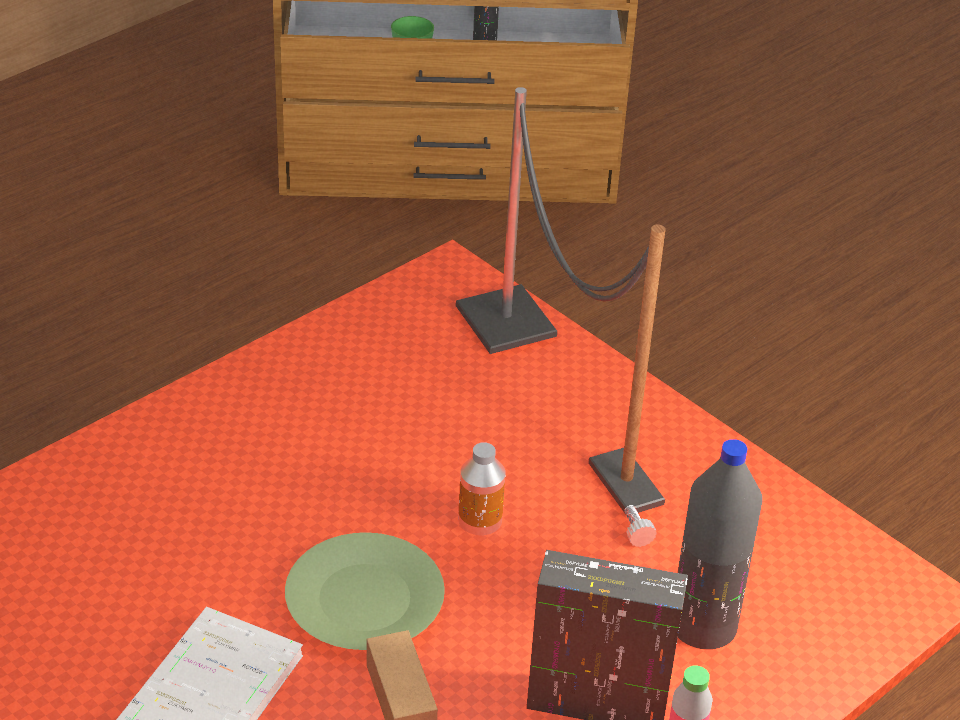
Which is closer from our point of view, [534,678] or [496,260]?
[534,678]

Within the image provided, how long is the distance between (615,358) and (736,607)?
583 millimetres

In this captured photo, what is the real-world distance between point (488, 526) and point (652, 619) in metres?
0.418

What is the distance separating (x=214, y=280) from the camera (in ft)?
12.956

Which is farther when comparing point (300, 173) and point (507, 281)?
point (300, 173)

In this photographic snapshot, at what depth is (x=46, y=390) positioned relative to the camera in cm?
365.4

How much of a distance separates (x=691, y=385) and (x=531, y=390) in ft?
3.475

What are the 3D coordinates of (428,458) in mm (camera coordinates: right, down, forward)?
(-73, 140, 2626)

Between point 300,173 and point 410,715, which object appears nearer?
point 410,715

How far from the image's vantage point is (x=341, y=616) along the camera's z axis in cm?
238.4

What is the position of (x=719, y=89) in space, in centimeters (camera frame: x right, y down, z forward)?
(60.0, -67.8, 463.5)

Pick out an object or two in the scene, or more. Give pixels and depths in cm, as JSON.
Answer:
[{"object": "bottle", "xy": [692, 696], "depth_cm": 216.5}]

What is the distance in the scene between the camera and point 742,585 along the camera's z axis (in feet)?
7.607

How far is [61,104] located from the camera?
175.40 inches

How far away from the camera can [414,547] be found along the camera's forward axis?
246.5cm

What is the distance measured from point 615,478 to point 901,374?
1.397 m

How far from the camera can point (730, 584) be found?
7.542 feet

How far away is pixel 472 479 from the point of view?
2458 millimetres
